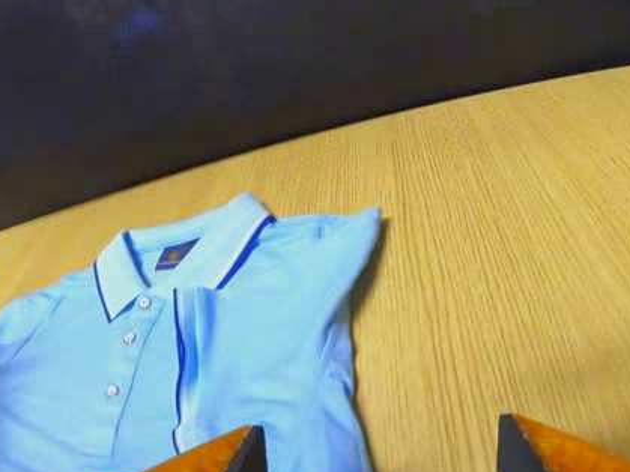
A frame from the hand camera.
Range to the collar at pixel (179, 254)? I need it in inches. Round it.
Approx. 15 in
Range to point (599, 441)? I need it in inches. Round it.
Approx. 6 in
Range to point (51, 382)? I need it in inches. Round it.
Approx. 12 in
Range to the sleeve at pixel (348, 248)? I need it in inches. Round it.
Approx. 12 in
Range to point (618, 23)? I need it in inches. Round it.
Approx. 15 in
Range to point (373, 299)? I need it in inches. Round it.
Approx. 11 in
